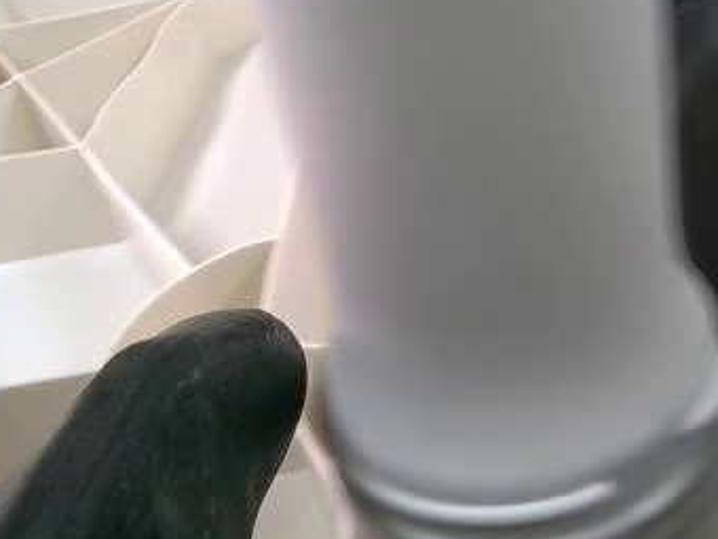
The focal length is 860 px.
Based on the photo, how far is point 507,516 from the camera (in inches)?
3.36

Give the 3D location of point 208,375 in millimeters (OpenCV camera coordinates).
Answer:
(-14, 9, 81)

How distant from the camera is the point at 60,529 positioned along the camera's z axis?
0.204 feet

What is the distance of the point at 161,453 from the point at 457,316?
0.030 m

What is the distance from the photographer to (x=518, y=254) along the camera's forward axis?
0.255ft

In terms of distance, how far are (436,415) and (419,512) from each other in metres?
0.011

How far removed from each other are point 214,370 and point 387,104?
29 millimetres

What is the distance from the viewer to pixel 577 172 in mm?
75

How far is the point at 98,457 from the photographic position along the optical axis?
68 millimetres

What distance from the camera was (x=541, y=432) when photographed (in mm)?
85

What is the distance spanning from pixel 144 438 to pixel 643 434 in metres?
0.048

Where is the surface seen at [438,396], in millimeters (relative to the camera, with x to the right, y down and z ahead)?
(8, 13, 88)

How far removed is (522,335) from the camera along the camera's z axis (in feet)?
0.270

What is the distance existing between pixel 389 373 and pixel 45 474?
0.118ft

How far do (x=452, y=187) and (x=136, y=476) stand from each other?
3.5cm

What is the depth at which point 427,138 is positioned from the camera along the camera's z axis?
0.073 m

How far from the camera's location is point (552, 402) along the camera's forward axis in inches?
3.34

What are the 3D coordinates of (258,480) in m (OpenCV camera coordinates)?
(-0.010, 0.021, 0.087)
